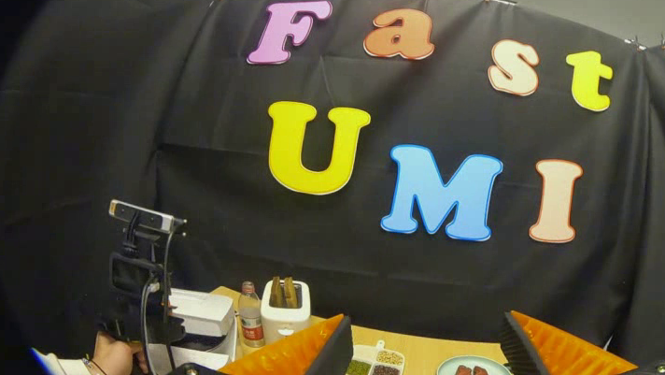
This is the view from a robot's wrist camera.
Could you tell me how far apart pixel column 603, row 18 and pixel column 459, row 139 really are? Give it in inches. No need to be exact.
=> 103 in
how far pixel column 242, row 158 from pixel column 300, row 78
Give it in inches. No need to be exact.
=> 13 in
Please tell me the depth of pixel column 571, row 44 as seen from the camera. Give it in inches. No need to be exact.
=> 29 in
Identify whichever of pixel column 459, row 139 and pixel column 242, row 158 lies farther from the camera.
=> Pixel column 242, row 158
need distance pixel column 579, row 226 to pixel column 571, row 44
Give it in inches. No need to be exact.
=> 31 in
What's the z-distance of pixel column 300, row 78 from the camera? Give it in inches. No need to be exact.
=> 36 in
what is distance of pixel column 603, row 18 to the camera
Give it in inches. No need to be exact.
=> 57 in
